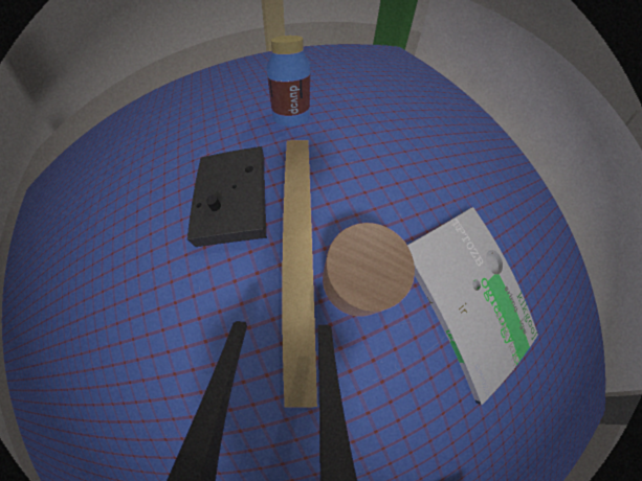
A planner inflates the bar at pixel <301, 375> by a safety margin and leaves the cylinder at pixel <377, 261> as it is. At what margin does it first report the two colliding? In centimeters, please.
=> 0.7 centimetres
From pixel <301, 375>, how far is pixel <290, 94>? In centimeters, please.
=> 24.6 centimetres
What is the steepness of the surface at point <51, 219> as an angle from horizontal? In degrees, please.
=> 0 degrees
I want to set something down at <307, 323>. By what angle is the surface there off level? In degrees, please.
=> 0 degrees
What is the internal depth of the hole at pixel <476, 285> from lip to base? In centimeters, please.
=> 0.5 centimetres
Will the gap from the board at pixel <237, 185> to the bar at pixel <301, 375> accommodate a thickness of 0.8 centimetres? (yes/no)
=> yes
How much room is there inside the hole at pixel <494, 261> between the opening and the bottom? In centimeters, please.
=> 0.7 centimetres
